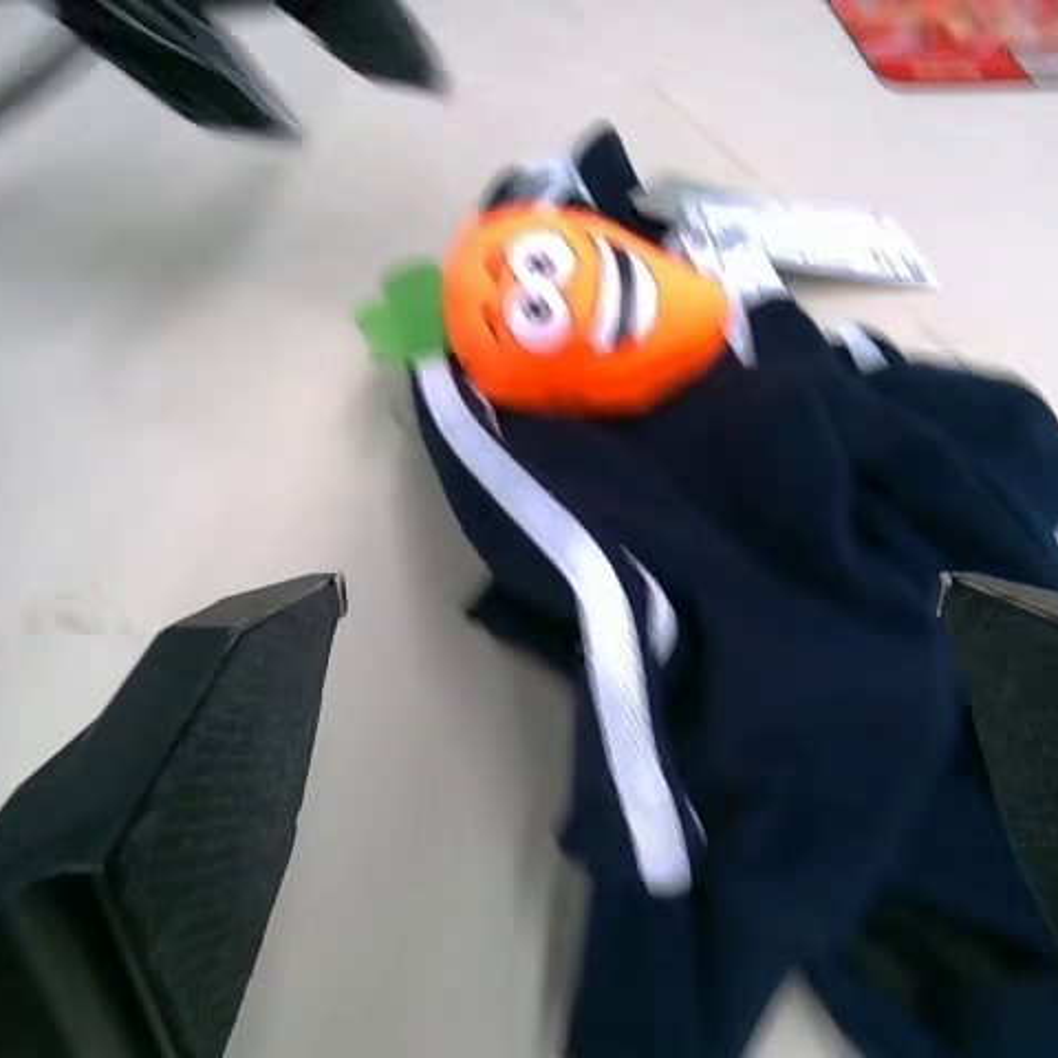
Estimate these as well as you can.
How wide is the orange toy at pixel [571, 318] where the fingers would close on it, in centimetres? 6.3 centimetres
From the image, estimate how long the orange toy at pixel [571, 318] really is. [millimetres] 90 millimetres
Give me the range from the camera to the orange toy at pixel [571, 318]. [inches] 10.4 inches
